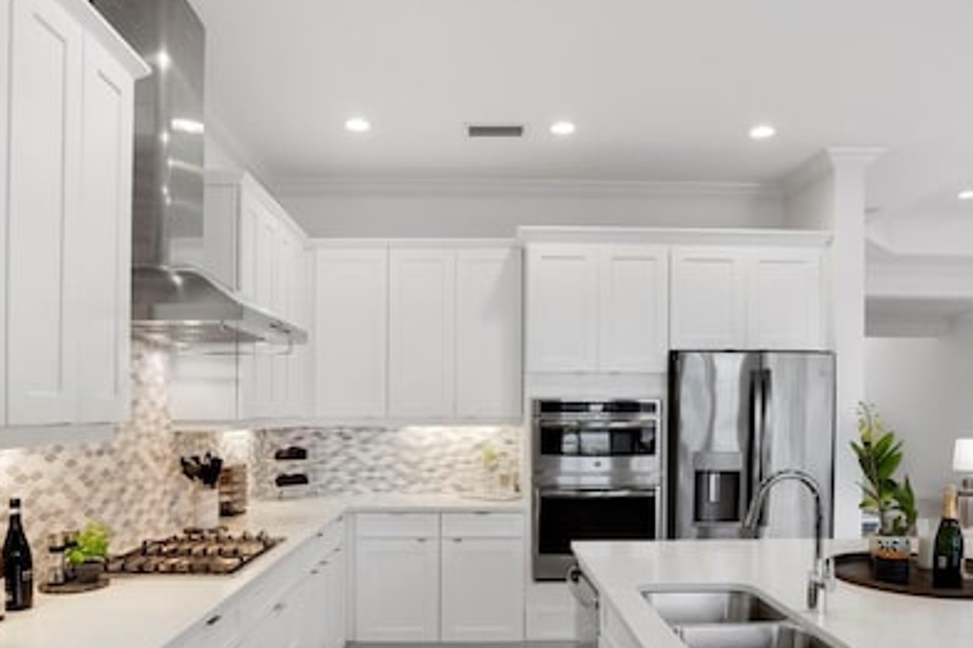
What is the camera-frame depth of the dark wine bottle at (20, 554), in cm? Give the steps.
Opposite edges: (15, 497), (20, 611)
Physical size across the view: about 30.6 cm
Apparent size = sqrt((20 - 15)^2 + (611 - 497)^2) = 114 px
Focal length: about 780 px
Distance from the camera = focal length * physical size / apparent size = 780 * 30.6 / 114 = 209.4 cm
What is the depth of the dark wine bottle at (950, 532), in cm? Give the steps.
Opposite edges: (948, 487), (947, 589)
Physical size across the view: about 30.4 cm
Apparent size = sqrt((948 - 947)^2 + (589 - 487)^2) = 102 px
Distance from the camera = focal length * physical size / apparent size = 780 * 30.4 / 102 = 232.5 cm
